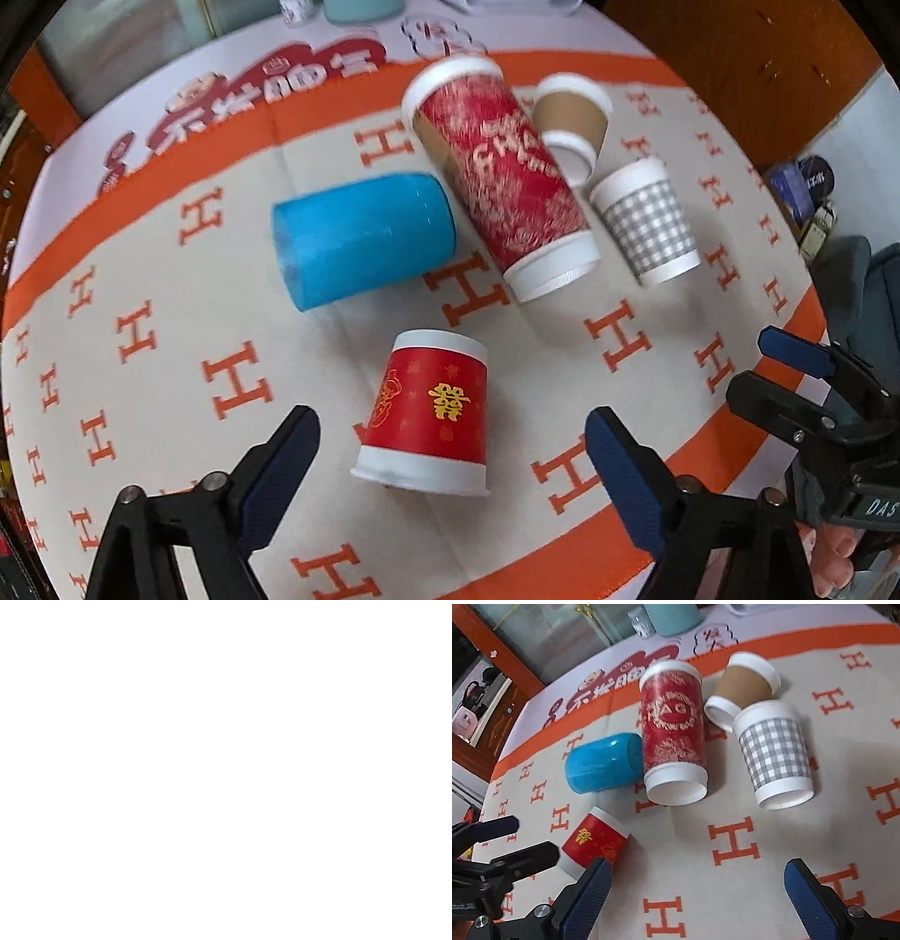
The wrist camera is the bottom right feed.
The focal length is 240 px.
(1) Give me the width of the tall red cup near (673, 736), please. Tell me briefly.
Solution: Roughly 69 mm.
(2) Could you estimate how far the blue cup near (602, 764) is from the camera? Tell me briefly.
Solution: 280 mm.
